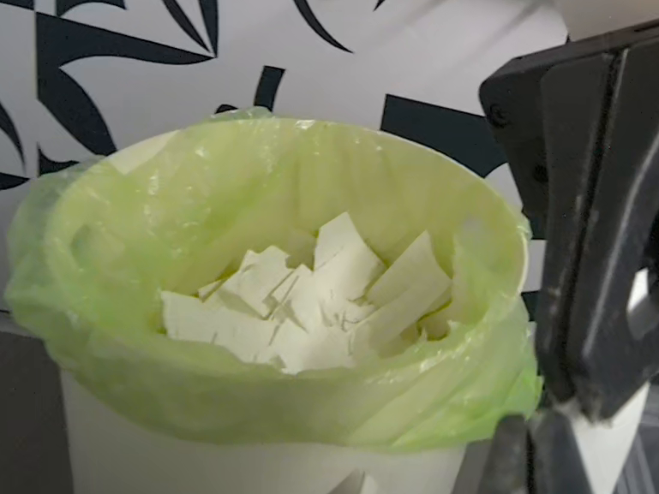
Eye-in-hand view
distance from camera to the spot at (99, 271):
35.1 cm
real distance the spot at (99, 271) to the spot at (78, 354):
6.2 cm
depth gap the spot at (165, 145) vs the spot at (106, 455):
8.6 cm
the spot at (78, 354) distance to camera:
29.7 cm
the spot at (274, 436) camera distance:
28.6 cm
the spot at (116, 324) camera distance:
29.1 cm
